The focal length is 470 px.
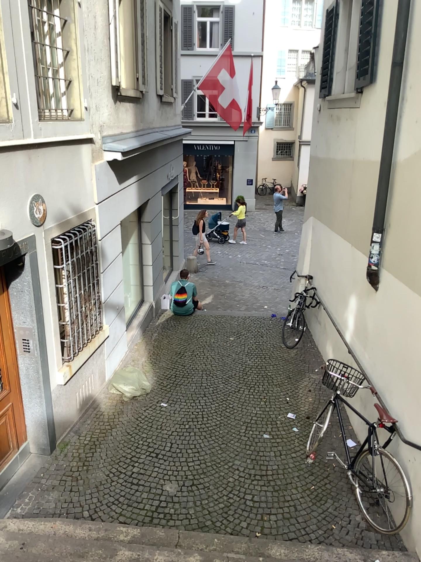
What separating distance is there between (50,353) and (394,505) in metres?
3.38

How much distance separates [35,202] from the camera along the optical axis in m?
3.94

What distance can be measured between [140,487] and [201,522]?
2.53ft

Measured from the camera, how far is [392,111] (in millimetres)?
4242

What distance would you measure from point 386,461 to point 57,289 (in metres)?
3.46

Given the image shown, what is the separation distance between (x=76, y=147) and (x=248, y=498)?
3.75m

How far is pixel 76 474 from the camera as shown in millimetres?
4555

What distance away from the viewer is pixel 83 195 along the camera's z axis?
495cm

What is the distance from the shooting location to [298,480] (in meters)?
4.51

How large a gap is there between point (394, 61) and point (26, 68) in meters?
3.18

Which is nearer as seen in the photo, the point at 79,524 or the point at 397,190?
the point at 79,524

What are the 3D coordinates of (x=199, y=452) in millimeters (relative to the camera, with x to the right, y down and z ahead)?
(-106, 1870, 4910)

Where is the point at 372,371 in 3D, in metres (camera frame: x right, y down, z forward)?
(1.63, 0.96, 4.64)

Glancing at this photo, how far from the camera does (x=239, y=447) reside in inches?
197

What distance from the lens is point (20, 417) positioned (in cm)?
453

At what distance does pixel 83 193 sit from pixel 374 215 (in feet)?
9.87

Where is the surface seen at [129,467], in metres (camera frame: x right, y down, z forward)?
(-0.80, 1.93, 4.66)

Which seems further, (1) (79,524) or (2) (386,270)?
(2) (386,270)

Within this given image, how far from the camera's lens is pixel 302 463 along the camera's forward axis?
4.78m

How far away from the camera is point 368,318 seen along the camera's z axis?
480 cm
